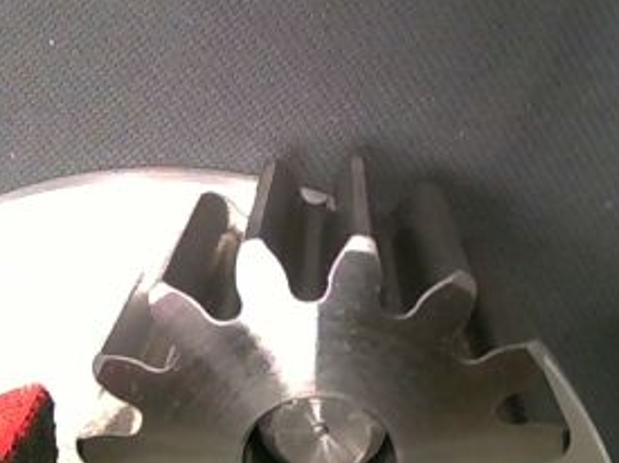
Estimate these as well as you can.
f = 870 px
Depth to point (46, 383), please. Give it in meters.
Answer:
0.125 m
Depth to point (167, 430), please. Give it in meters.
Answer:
0.090 m
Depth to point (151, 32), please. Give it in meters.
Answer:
0.115 m
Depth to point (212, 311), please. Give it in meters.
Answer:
0.086 m
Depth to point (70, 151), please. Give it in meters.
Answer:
0.121 m
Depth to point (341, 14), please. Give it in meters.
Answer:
0.114 m
